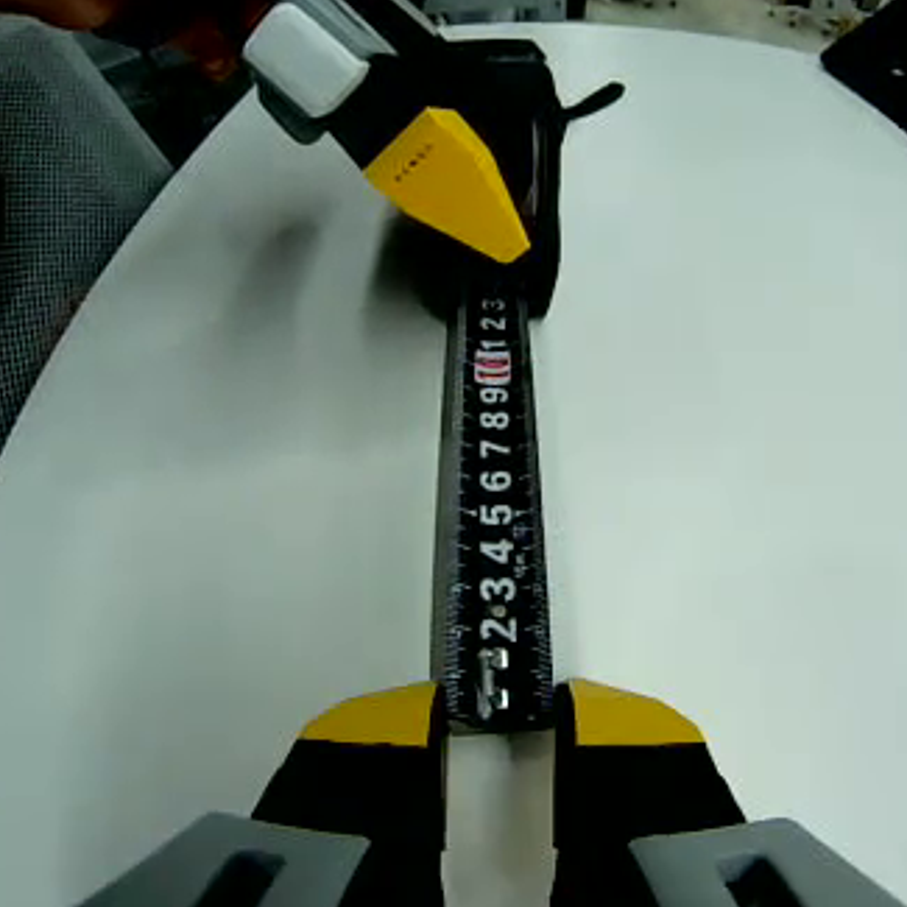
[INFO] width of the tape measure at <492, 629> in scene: 24 millimeters
